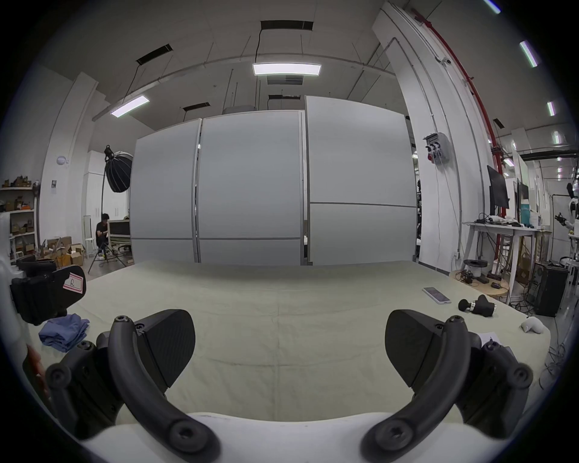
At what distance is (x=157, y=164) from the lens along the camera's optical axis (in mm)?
1393

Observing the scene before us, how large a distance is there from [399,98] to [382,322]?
780.0 cm

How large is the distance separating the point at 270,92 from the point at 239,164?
5.978 m

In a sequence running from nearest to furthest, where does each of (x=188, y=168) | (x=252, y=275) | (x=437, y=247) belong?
1. (x=252, y=275)
2. (x=188, y=168)
3. (x=437, y=247)

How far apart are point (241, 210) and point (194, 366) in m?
1.315

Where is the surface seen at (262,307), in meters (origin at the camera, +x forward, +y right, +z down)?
(0.569, -0.097, 0.269)

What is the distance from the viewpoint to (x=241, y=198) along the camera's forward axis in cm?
146.5

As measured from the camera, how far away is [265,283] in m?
0.796

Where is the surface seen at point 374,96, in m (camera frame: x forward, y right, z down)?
(4.692, 3.260, -5.166)

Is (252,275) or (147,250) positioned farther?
(147,250)

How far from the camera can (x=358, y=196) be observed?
1474mm

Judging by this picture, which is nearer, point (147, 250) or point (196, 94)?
point (147, 250)

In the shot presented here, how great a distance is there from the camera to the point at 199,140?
4.599 ft

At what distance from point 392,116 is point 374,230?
1.341 metres

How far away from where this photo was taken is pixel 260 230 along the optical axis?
1491 mm

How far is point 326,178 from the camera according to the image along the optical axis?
1453 mm

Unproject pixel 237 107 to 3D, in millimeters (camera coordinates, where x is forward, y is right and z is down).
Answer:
(3603, -1354, -3270)

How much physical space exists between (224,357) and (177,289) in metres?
0.486

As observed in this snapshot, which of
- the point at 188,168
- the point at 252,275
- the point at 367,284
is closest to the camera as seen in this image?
the point at 367,284

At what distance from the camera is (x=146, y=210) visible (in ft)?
4.693

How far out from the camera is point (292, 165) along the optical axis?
1.451 m

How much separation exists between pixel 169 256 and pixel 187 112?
24.492 ft

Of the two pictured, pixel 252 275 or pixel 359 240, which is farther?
pixel 359 240
